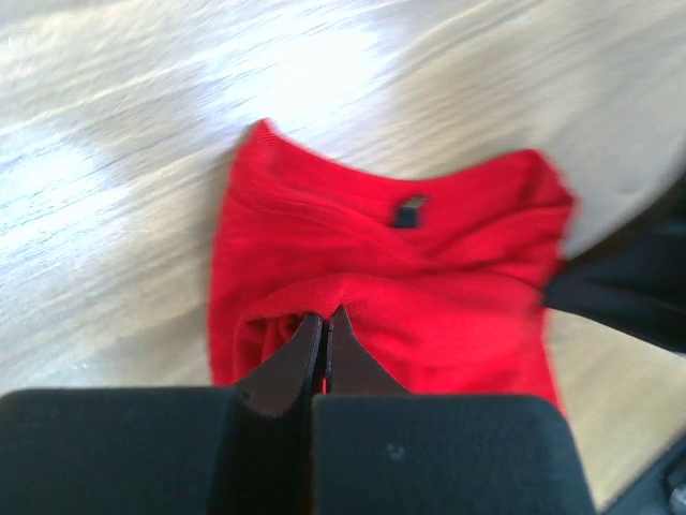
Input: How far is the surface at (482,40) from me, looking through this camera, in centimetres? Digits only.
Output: 20.6
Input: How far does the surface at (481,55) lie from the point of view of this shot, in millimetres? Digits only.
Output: 207
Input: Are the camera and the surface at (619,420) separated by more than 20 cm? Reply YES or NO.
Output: YES
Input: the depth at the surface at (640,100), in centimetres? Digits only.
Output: 26.3
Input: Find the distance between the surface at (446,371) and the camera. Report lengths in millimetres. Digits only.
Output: 220
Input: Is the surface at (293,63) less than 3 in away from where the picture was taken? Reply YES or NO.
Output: NO
